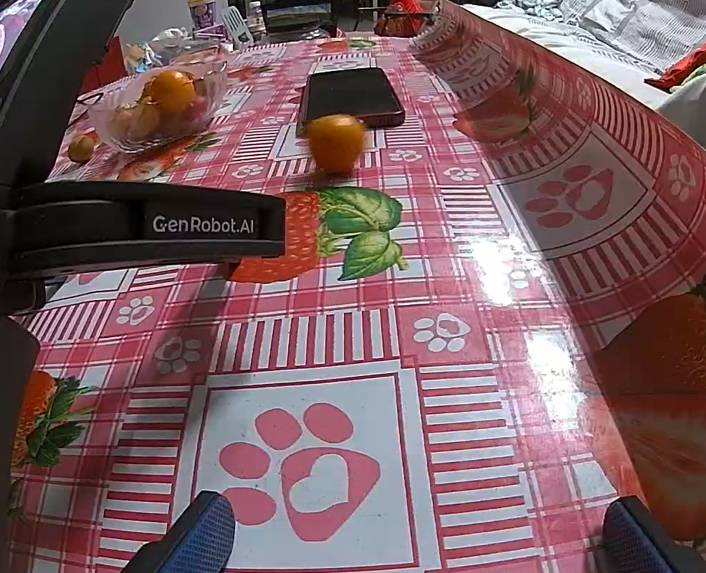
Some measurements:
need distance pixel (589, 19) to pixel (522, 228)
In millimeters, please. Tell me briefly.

Around 2094 mm.

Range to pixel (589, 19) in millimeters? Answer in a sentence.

The camera is 1571 mm from pixel (589, 19).

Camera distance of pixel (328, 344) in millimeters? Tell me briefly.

Around 151 mm.

